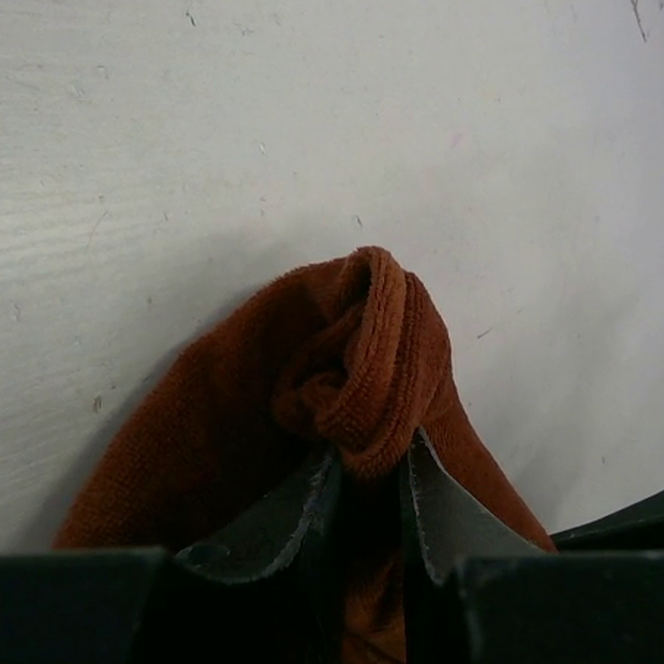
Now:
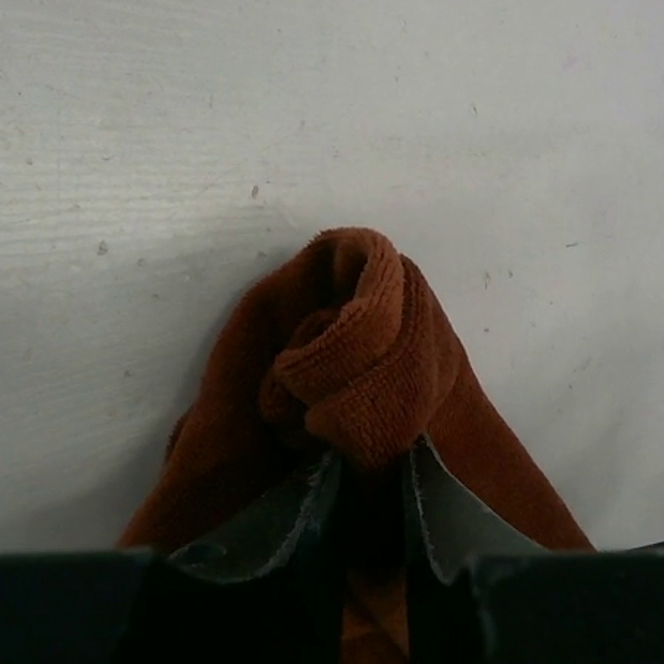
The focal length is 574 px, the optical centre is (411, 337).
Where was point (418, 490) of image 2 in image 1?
on the gripper
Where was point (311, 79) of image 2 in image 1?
[168, 235]
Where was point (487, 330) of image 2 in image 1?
hidden
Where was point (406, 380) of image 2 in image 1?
moved
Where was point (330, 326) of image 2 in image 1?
moved
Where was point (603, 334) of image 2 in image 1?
[530, 411]
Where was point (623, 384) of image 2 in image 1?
[556, 453]
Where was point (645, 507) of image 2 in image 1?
hidden
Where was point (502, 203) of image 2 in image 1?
hidden
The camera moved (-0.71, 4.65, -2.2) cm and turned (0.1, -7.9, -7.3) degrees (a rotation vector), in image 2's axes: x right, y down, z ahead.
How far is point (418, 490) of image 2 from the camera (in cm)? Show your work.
In image 1: it moves with the camera, so can't triangulate
Depth by eye ≈ 9.8 cm
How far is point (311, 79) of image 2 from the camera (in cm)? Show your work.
In image 1: (168, 235)
Lens distortion: small
Without the rotation = (168, 235) rotated by (-0.1, 7.9, 7.3) degrees = (270, 217)
Shift in y = 217 − 79 = 138 px
Pixels from centre = 217 − 337 = -120 px
Depth = (focal length × move down − pixels from centre × move ahead) ÷ shift = (574 × 4.65 − (-120) × (-2.2)) ÷ 138 = (2669.1 − 264) ÷ 138 = 2405.1 ÷ 138 = 17.4 cm
